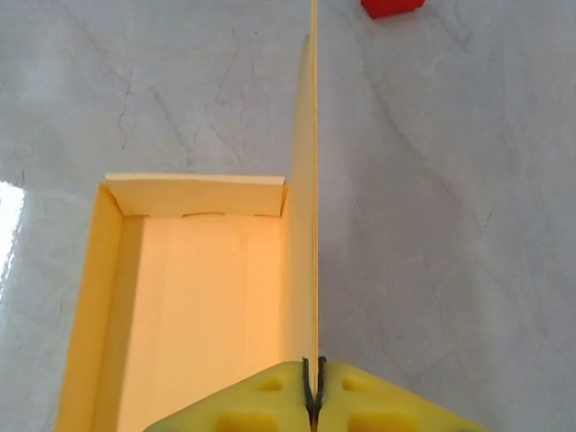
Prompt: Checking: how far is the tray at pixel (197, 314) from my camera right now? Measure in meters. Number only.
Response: 0.265

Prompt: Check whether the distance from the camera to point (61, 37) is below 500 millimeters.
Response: Yes.

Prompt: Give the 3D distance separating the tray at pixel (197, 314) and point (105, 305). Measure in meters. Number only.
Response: 0.053

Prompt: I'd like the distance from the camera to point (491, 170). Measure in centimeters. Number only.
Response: 37.8

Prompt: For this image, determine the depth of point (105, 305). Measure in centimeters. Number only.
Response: 25.6

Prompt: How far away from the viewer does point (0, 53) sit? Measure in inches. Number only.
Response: 13.4

